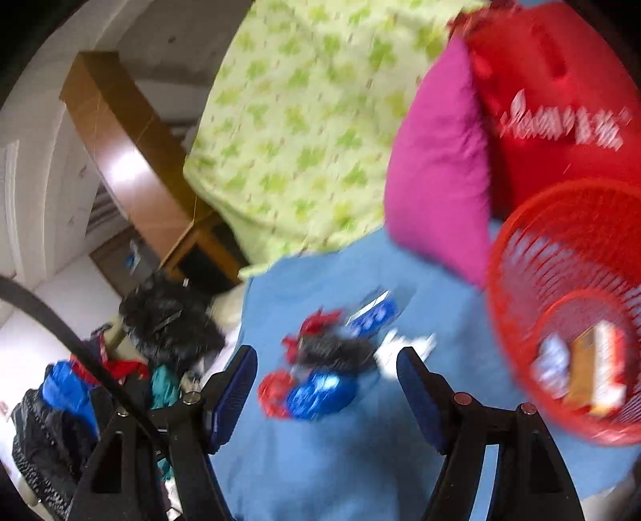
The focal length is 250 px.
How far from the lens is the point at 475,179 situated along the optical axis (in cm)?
27.5

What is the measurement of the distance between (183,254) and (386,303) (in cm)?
114.4

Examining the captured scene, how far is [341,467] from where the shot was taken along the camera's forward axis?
24.3 cm

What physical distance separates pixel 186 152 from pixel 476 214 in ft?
5.07

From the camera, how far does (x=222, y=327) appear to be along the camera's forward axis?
3.134 ft

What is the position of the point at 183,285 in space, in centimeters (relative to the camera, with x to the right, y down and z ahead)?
(-71.3, 1.6, 110.0)

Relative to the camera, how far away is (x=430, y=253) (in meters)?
0.38

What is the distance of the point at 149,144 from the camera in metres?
0.92

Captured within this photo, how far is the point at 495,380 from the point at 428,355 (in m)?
0.10

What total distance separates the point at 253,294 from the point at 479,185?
0.77m

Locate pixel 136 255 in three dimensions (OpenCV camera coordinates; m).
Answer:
(-3.419, -0.491, 3.513)

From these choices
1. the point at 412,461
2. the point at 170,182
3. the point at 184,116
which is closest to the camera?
the point at 412,461

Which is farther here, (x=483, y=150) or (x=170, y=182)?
(x=170, y=182)

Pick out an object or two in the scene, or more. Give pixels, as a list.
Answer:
- carton [597,372]
- red basket [568,305]
- pale blue scrap [550,365]

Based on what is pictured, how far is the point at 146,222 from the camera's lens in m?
1.08

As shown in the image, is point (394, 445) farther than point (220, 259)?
No

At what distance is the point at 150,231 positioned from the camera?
43.66 inches

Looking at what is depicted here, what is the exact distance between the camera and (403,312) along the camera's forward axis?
38.8 cm
